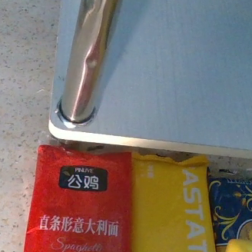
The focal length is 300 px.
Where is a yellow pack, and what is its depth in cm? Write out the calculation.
Position in the image: (170, 245)
Endpoints: (132, 241), (214, 241)
Size in the image = 214 - 132 = 82 px
Actual size ≈ 6.9 cm
Distance = focal length * actual size / size in the image = 300 * 6.9 / 82 = 25.2 cm
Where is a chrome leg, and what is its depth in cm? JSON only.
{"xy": [89, 37], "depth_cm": 16.1}
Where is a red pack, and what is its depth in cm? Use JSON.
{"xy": [78, 230], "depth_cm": 23.1}
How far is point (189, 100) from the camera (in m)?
0.259
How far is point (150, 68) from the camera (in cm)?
26.5
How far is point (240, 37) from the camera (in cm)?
30.9
